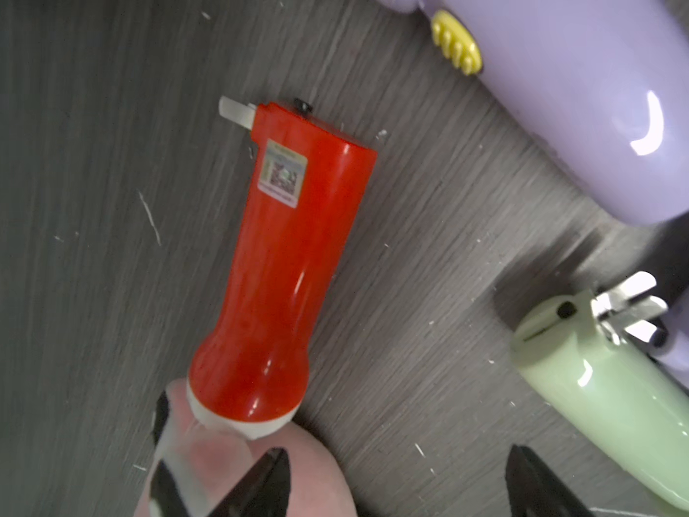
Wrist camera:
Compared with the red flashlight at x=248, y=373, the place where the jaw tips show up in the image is lower.
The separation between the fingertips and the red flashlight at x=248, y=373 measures 63 millimeters.
